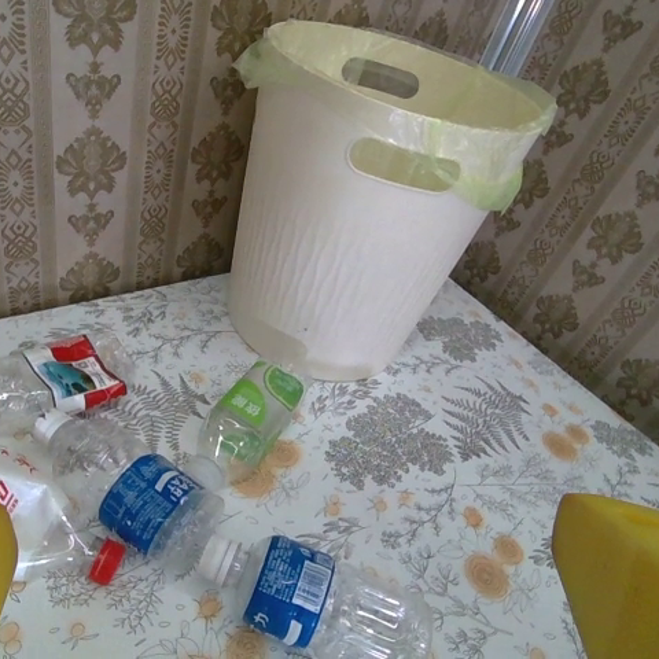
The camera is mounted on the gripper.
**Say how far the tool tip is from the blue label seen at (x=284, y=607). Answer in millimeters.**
around 289 mm

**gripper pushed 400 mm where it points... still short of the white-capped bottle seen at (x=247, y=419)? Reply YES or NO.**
NO

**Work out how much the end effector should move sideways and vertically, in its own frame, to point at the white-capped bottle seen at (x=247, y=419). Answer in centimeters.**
2.1 cm to the left and 19.4 cm down

